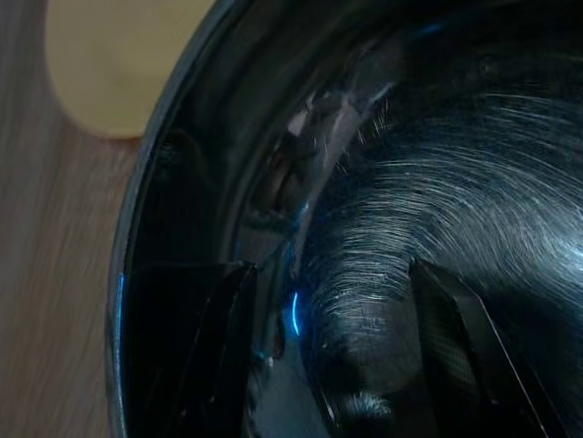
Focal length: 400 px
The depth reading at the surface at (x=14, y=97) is 30.4 cm.
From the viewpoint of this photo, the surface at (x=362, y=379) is 11.0 cm away.
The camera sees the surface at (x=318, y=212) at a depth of 11.9 cm.
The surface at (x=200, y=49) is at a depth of 9.5 cm.
